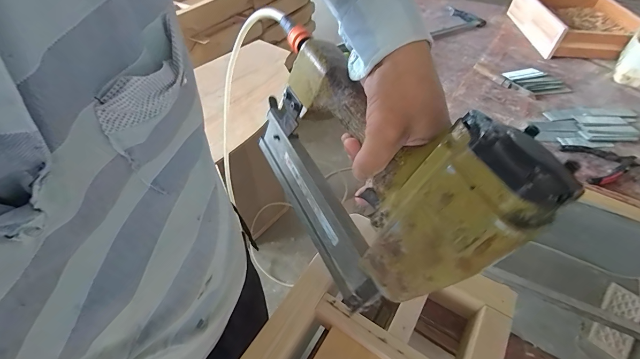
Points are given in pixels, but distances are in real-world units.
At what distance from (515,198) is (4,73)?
0.748ft

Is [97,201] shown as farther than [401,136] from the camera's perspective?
No

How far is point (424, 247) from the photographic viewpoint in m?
0.208

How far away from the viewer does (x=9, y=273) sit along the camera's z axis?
0.135 meters

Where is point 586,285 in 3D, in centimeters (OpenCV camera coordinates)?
(111.6, 44.2, 127.8)

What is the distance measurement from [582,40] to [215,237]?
1.272 m

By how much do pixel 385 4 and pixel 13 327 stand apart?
0.979 ft

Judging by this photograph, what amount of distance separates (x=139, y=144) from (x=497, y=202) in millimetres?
208

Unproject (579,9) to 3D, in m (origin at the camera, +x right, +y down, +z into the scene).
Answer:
(0.971, -0.638, 1.144)

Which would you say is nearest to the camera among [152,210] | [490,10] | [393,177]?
[152,210]

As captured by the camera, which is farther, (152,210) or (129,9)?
(152,210)

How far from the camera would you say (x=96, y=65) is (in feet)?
0.501

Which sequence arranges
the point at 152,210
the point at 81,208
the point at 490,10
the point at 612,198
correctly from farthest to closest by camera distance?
the point at 490,10, the point at 612,198, the point at 152,210, the point at 81,208

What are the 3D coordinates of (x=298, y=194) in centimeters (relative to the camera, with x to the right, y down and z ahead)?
(-2.8, 1.9, 39.0)

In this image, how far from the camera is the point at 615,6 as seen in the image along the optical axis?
1.074 meters

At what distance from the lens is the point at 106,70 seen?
15.7cm

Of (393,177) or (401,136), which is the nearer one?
(401,136)

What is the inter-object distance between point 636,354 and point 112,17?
1.718 m

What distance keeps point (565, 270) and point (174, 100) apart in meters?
1.665

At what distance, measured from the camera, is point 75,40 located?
0.468 feet

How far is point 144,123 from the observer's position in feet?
0.579

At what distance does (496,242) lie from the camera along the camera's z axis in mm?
173

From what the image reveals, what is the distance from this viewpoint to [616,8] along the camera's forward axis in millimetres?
1074
